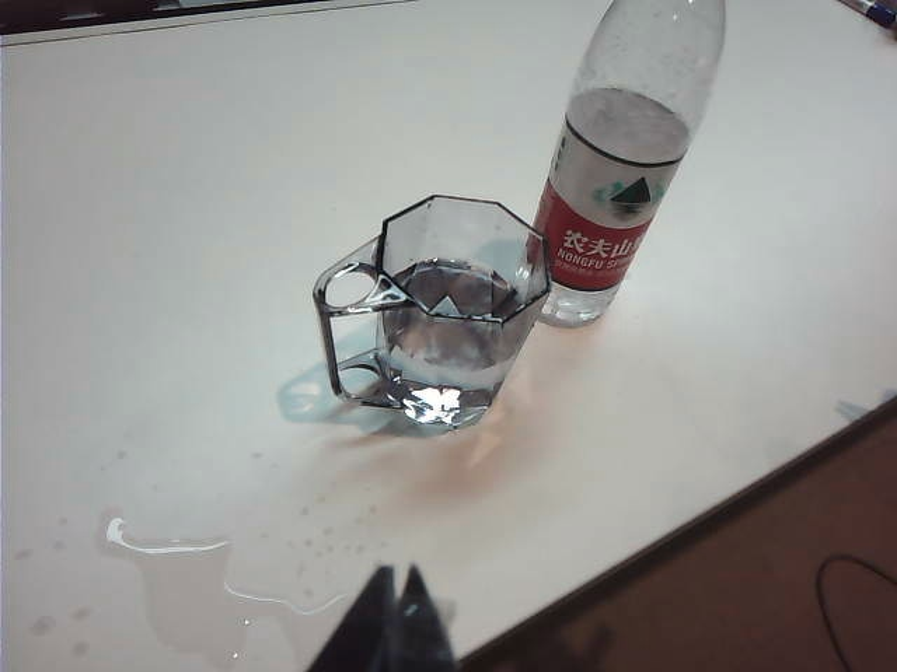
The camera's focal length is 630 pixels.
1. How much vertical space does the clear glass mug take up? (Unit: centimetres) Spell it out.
Ten centimetres.
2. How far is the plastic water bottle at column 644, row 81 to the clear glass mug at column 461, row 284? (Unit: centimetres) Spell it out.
Twelve centimetres.
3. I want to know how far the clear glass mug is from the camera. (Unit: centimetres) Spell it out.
Thirty-two centimetres.
